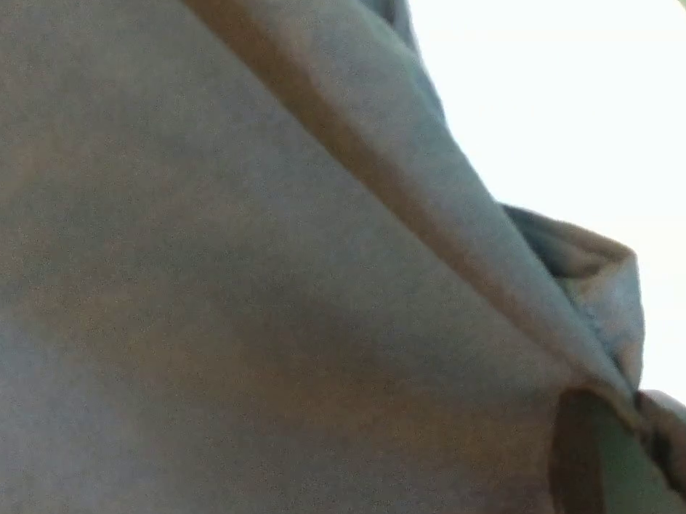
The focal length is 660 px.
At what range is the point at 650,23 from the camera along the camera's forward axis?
23.0cm

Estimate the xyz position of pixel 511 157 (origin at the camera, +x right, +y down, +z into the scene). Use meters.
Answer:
(0.056, -0.033, 0.218)

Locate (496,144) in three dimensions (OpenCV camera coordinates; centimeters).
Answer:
(5.1, -3.8, 21.8)

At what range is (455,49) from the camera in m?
0.221

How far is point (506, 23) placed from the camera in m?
0.225

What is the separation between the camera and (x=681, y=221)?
0.221m

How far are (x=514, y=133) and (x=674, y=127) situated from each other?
58 mm

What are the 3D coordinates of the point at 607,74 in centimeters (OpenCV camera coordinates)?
(9.2, -6.3, 22.6)

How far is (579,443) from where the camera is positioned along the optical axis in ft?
0.299

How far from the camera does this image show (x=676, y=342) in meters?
0.215

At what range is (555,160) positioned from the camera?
0.721 ft

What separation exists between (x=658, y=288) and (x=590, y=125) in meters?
0.060

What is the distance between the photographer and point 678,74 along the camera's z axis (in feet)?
0.748

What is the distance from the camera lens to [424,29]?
220 millimetres

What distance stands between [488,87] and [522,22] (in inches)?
1.05

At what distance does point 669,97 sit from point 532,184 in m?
0.060
